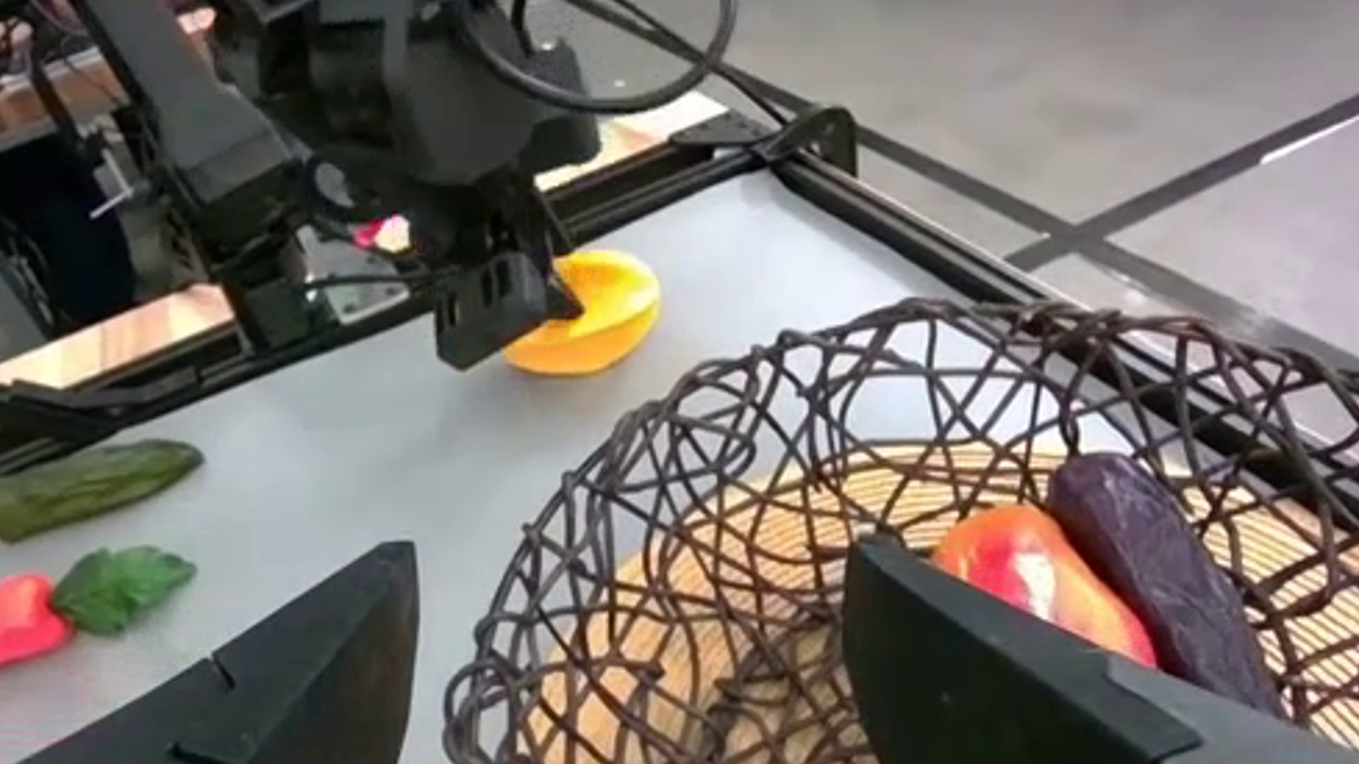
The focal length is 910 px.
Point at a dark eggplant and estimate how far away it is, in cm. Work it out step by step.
Position in the image: (1110, 501)
Endpoints: (1137, 615), (1213, 559)
Size in pixels = sqrt((1213 - 1137)**2 + (615 - 559)**2) = 94 px
Real size ~ 3.1 cm
Distance = focal length * real size / size in pixels = 910 * 3.1 / 94 = 30.0 cm
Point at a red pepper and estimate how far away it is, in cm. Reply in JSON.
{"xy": [4, 626], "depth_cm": 44.3}
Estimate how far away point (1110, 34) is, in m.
2.475
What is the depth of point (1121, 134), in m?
2.102
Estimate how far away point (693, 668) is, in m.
0.356
